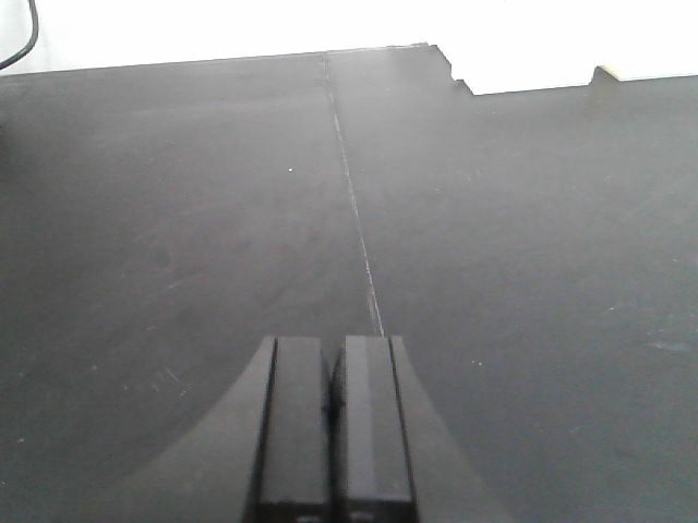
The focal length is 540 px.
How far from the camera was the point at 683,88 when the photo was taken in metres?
0.59

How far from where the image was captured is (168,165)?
0.50 meters

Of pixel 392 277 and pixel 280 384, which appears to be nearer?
pixel 280 384

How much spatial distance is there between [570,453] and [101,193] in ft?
1.31

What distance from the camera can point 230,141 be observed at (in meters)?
0.54

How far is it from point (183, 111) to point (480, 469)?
0.50 m

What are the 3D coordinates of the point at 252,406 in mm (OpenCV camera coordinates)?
(-13, 27, 86)

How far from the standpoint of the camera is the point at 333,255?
37.3 centimetres

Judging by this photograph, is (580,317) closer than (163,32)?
Yes

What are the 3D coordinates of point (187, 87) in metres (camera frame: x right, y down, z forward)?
(-0.185, -0.186, 0.668)

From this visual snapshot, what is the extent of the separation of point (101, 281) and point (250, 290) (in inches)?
4.04

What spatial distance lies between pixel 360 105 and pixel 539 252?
11.96 inches

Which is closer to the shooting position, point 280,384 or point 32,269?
point 280,384

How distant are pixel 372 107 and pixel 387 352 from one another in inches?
20.43

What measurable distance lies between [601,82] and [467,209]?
0.32 m

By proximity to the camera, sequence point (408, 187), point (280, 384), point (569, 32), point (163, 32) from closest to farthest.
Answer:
point (280, 384) → point (408, 187) → point (569, 32) → point (163, 32)

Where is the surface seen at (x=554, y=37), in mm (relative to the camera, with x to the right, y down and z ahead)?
(230, -212, 573)

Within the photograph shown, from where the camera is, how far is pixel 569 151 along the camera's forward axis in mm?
480

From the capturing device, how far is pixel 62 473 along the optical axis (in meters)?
0.24

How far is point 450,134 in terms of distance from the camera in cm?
52.2

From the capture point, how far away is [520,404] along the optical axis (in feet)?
0.87

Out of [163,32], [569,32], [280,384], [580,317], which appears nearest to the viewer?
[280,384]

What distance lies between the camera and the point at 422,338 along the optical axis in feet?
1.00
